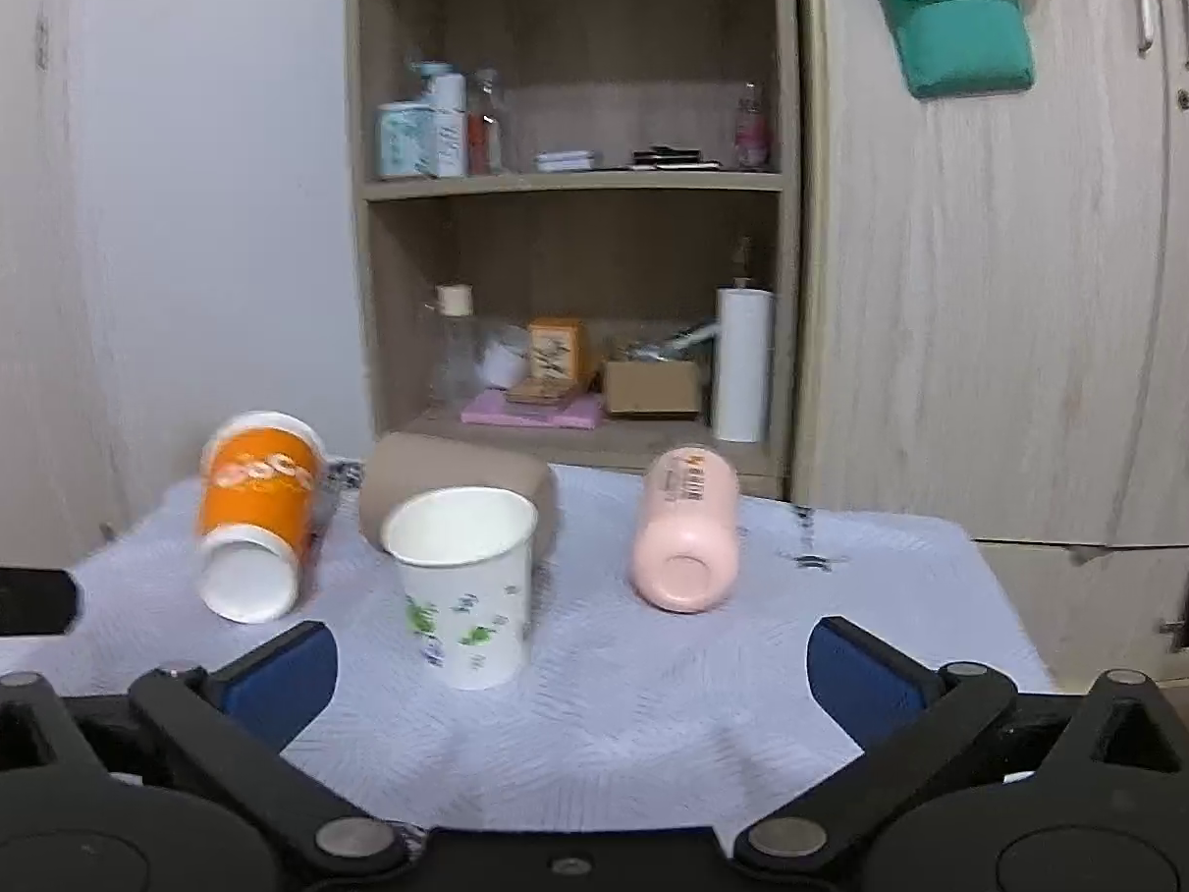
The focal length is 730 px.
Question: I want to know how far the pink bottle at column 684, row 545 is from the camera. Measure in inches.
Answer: roughly 14.8 in

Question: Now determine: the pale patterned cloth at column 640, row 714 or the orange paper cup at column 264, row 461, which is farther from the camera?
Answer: the orange paper cup

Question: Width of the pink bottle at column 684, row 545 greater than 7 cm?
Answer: no

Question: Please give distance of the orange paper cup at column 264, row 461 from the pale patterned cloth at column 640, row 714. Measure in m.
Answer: roughly 0.272 m

